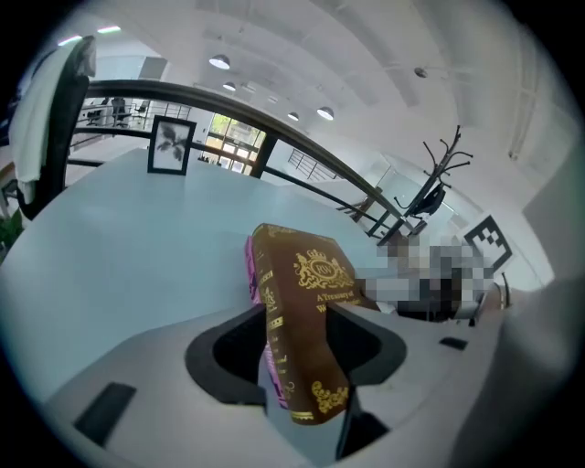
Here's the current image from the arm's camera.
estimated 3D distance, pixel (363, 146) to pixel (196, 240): 4.715m
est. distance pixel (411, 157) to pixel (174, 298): 3.920m
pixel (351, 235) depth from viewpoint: 0.633m
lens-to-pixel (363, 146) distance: 3.434m
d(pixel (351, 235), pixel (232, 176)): 0.576m
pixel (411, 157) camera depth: 2.268m
